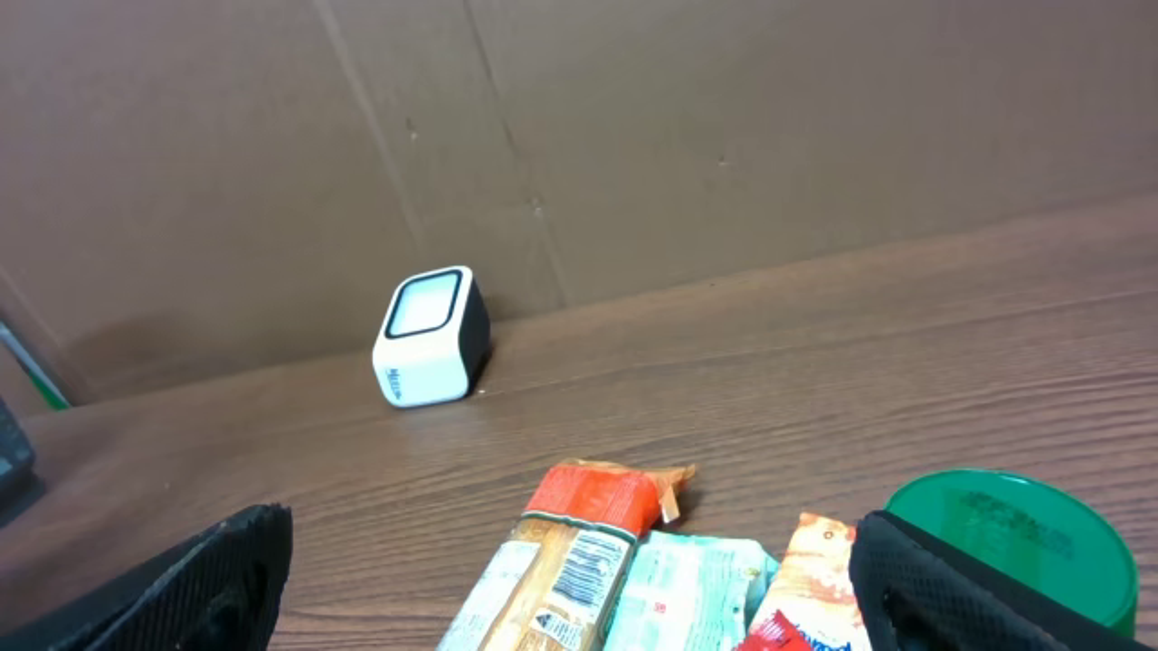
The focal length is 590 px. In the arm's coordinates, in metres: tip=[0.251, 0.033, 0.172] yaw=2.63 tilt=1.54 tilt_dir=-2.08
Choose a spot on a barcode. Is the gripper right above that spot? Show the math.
Barcode: at (585, 581)
Going straight down, the gripper lands: below the image
Gap right in the image ≈ -0.040 m
Gap up in the image ≈ 0.126 m
Image right, in the arm's axes = (cos(yaw), sin(yaw)) = (cos(2.63), sin(2.63)) = (-0.872, 0.490)
Image up, in the arm's axes = (-sin(yaw), cos(yaw)) = (-0.490, -0.872)
Move = gap right × image right + gap up × image up = -0.040 × (-0.872, 0.490) + 0.126 × (-0.490, -0.872) = (-0.027, -0.129) m
New position = tip + move = (0.251, 0.033) + (-0.027, -0.129) = (0.224, -0.096) m
Distance to move = √((-0.027)² + (-0.129)²) = 0.132 m
Lined up (within 0.02 m)? 0.132 ≥ 0.02, so no
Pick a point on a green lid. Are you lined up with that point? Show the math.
Green lid: at (1003, 516)
Going straight down, the gripper lands: below the image
Gap right in the image ≈ 0.114 m
Gap up in the image ≈ 0.072 m
Image right, in the arm's axes = (cos(yaw), sin(yaw)) = (cos(2.63), sin(2.63)) = (-0.872, 0.490)
Image up, in the arm's axes = (-sin(yaw), cos(yaw)) = (-0.490, -0.872)
Move = gap right × image right + gap up × image up = 0.114 × (-0.872, 0.490) + 0.072 × (-0.490, -0.872) = (-0.135, -0.007) m
New position = tip + move = (0.251, 0.033) + (-0.135, -0.007) = (0.116, 0.026) m
Distance to move = √((-0.135)² + (-0.007)²) = 0.135 m
Lined up (within 0.02 m)? 0.135 ≥ 0.02, so no
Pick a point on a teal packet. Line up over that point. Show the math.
Teal packet: at (697, 581)
Going straight down, the gripper lands: below the image
Gap right in the image ≈ 0.012 m
Gap up in the image ≈ 0.120 m
Image right, in the arm's axes = (cos(yaw), sin(yaw)) = (cos(2.63), sin(2.63)) = (-0.872, 0.490)
Image up, in the arm's axes = (-sin(yaw), cos(yaw)) = (-0.490, -0.872)
Move = gap right × image right + gap up × image up = 0.012 × (-0.872, 0.490) + 0.120 × (-0.490, -0.872) = (-0.069, -0.099) m
New position = tip + move = (0.251, 0.033) + (-0.069, -0.099) = (0.182, -0.066) m
Distance to move = √((-0.069)² + (-0.099)²) = 0.121 m
Already lined up (within 0.02 m)? 0.121 ≥ 0.02, so no
